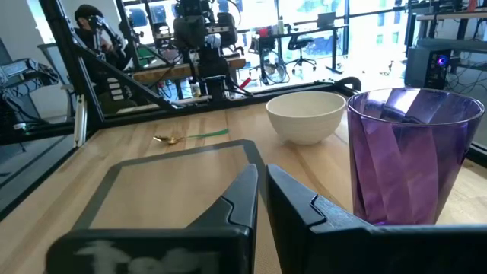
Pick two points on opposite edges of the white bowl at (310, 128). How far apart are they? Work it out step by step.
Physical size ≈ 12.9 cm
Edges: (269, 117), (341, 117)
Size in pixels = 341 - 269 = 72 px
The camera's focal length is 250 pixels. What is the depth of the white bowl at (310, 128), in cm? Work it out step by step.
Distance from the camera = focal length * physical size / size in pixels = 250 * 12.9 / 72 = 44.8 cm
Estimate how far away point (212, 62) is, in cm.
68.3
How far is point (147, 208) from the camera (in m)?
0.362
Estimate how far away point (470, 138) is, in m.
0.165
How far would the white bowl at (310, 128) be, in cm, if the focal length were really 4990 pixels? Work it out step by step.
Distance from the camera = focal length * physical size / size in pixels = 4990 * 12.9 / 72 = 894.0 cm
